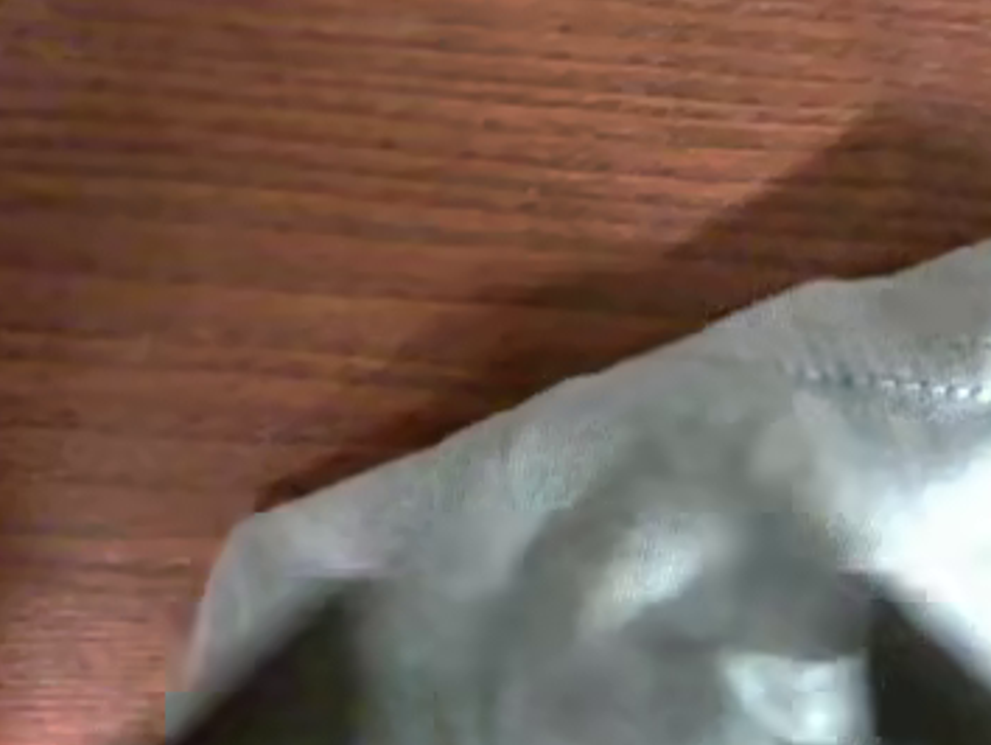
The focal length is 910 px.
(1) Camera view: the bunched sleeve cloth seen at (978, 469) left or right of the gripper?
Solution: Right
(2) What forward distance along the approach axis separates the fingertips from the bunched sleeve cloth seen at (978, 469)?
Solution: 0.019 metres
